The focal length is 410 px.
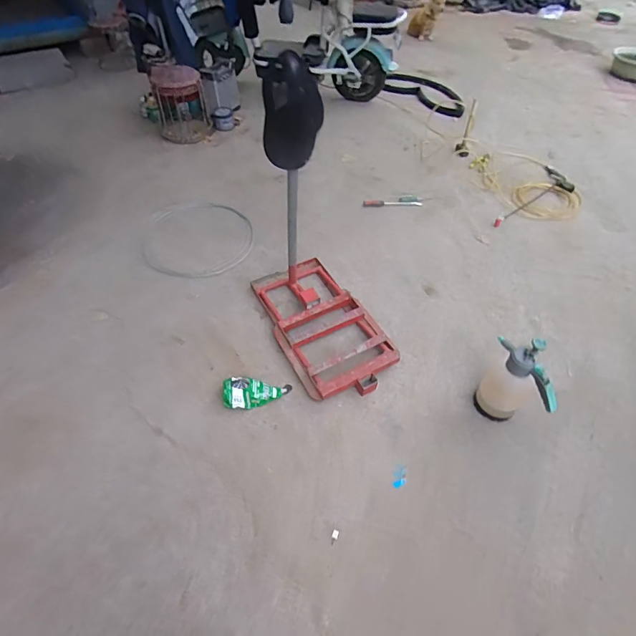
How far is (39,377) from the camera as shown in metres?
1.316

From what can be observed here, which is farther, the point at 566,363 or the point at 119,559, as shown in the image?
the point at 566,363

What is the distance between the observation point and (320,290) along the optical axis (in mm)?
1554

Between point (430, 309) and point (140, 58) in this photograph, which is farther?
point (140, 58)

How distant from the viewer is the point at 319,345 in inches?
55.74

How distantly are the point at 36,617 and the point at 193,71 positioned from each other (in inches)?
91.87

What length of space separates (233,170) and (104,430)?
141.2 cm

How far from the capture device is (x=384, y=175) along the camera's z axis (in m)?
2.033

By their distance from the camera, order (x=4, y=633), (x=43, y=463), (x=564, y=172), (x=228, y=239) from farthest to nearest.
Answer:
(x=564, y=172) > (x=228, y=239) > (x=43, y=463) > (x=4, y=633)

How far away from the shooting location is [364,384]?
128.6 cm

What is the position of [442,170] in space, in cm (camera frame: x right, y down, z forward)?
(62.7, -74.2, 204.5)

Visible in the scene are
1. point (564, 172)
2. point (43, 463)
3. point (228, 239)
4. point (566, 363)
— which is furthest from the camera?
point (564, 172)

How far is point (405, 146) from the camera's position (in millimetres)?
2187

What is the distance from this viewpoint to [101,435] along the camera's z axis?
1.191 m

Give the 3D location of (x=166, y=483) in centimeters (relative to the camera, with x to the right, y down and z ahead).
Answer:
(-41.9, 45.8, 112.0)

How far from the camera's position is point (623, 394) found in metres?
1.301

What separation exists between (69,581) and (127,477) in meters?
0.252

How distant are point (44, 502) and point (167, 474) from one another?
1.018 ft

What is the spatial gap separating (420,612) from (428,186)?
170.9 centimetres

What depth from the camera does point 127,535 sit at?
1.040 m

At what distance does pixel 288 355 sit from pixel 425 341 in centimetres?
49.1

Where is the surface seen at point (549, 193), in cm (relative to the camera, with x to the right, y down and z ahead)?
(111.0, -59.5, 194.2)

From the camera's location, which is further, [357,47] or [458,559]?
[357,47]
